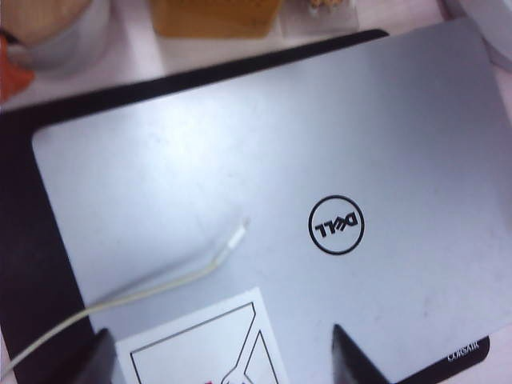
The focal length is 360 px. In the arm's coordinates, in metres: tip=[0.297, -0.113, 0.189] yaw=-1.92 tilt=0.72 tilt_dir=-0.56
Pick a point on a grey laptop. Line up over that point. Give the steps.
Grey laptop: at (363, 156)
Where the gripper would land: (210, 280)
Gap right in the image ≈ 0.106 m
Gap up in the image ≈ 0.088 m
Image right, in the arm's axes = (cos(yaw), sin(yaw)) = (cos(-1.92), sin(-1.92)) = (-0.342, -0.940)
Image up, in the arm's axes = (-sin(yaw), cos(yaw)) = (0.940, -0.342)
Move = gap right · image right + gap up · image up = 0.106 · (-0.342, -0.940) + 0.088 · (0.940, -0.342) = (0.046, -0.130) m
Goal = tip + move = (0.297, -0.113) + (0.046, -0.130) = (0.343, -0.243) m
Distance to move = √(0.046² + (-0.130)²) = 0.138 m
Already lined up (within 0.02 m)? 0.138 ≥ 0.02, so no
